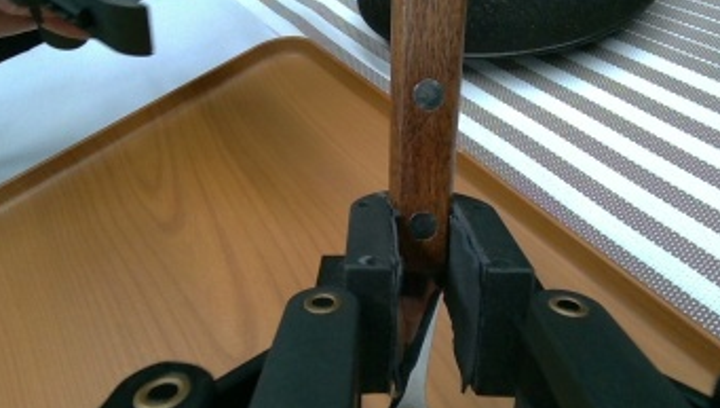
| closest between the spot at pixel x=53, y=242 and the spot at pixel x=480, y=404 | The spot at pixel x=480, y=404. |
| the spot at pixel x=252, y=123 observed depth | 30.4 cm. |
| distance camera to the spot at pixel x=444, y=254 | 8.8 cm. |
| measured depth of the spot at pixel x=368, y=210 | 8.9 cm. |
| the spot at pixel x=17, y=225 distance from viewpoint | 29.0 cm. |
